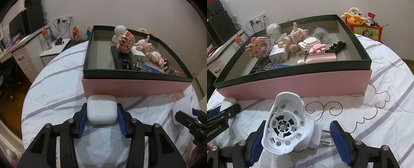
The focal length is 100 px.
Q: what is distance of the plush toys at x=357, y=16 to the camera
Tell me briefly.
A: The plush toys at x=357, y=16 sit 63.0 centimeters from the camera.
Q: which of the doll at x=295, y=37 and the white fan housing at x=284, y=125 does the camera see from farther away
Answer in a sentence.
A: Comparing the white fan housing at x=284, y=125 and the doll at x=295, y=37, the more distant object is the doll.
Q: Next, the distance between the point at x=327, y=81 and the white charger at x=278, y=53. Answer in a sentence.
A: The direct distance between the point at x=327, y=81 and the white charger at x=278, y=53 works out to 13.6 centimeters.
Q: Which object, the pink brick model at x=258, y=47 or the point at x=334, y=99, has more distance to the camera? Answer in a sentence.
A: As for the pink brick model at x=258, y=47 and the point at x=334, y=99, the farther away is the pink brick model at x=258, y=47.
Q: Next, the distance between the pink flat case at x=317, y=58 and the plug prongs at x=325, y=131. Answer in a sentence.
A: A straight line from the pink flat case at x=317, y=58 to the plug prongs at x=325, y=131 would be 9.1 centimeters long.
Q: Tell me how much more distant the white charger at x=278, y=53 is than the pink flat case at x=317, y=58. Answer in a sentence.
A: The difference in camera distance, the white charger at x=278, y=53 minus the pink flat case at x=317, y=58, is 7.6 centimeters.
